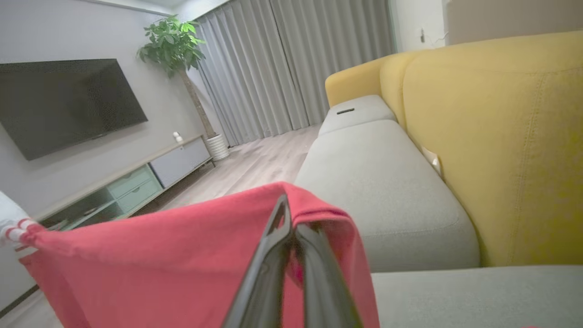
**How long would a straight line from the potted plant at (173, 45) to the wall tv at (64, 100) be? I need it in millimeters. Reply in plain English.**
The distance from the potted plant at (173, 45) to the wall tv at (64, 100) is 1488 mm.

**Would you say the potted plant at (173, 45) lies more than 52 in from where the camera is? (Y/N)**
Y

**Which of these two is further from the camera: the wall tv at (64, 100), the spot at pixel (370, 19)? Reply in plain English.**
Of the wall tv at (64, 100) and the spot at pixel (370, 19), the one farther from the camera is the spot at pixel (370, 19).

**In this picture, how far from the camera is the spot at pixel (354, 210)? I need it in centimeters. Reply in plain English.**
The spot at pixel (354, 210) lies at roughly 66.4 cm from the camera.

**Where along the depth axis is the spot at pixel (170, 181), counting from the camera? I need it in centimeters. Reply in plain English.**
The range from the camera to the spot at pixel (170, 181) is 247.0 cm.

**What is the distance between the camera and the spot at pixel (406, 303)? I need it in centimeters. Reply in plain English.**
Seen from the camera, the spot at pixel (406, 303) lies at a depth of 36.4 cm.

